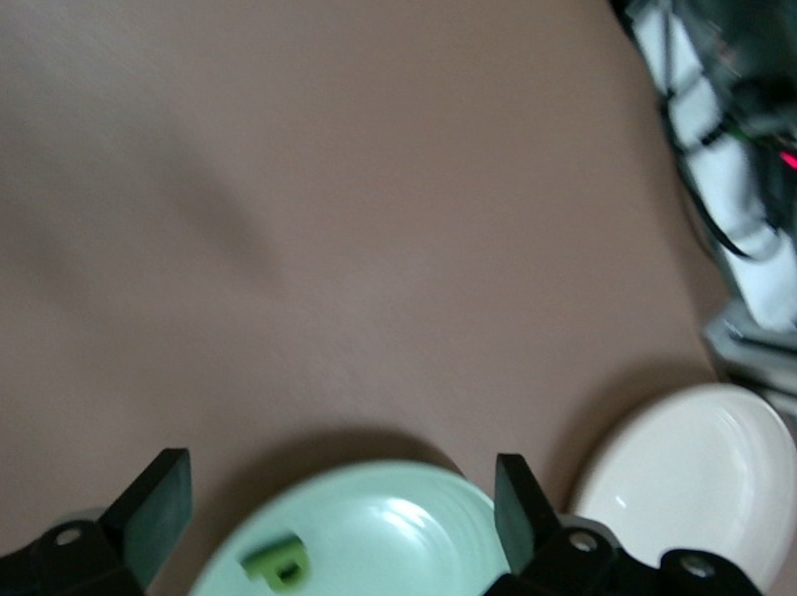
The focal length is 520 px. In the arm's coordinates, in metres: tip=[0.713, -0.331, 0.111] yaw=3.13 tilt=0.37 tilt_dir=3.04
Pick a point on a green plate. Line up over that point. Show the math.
Green plate: pixel (370, 528)
Spot straight below the gripper: (278, 378)
Gap right in the picture ≈ 0.047 m
Gap up in the picture ≈ -0.092 m
Picture right, in the arm's axes = (cos(yaw), sin(yaw)) = (cos(3.13), sin(3.13)) = (-1.000, 0.012)
Picture up, in the arm's axes = (-sin(yaw), cos(yaw)) = (-0.012, -1.000)
Move = gap right × picture right + gap up × picture up = 0.047 × (-1.000, 0.012) + (-0.092) × (-0.012, -1.000) = (-0.046, 0.093) m
Goal = tip + move = (0.713, -0.331) + (-0.046, 0.093) = (0.667, -0.238) m
Distance to move = √((-0.046)² + 0.093²) = 0.104 m
Lined up already (within 0.02 m)? 0.104 ≥ 0.02, so no
